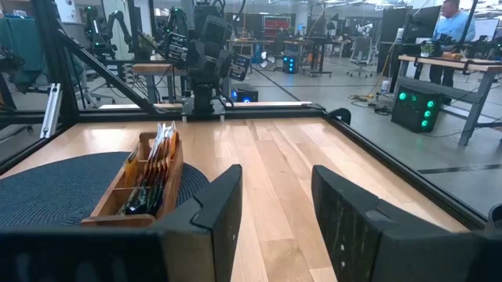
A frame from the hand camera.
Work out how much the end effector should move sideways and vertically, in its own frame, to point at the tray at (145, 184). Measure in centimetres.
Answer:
left: 15 centimetres, down: 11 centimetres
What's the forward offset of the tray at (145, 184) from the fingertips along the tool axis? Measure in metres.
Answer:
0.19 metres
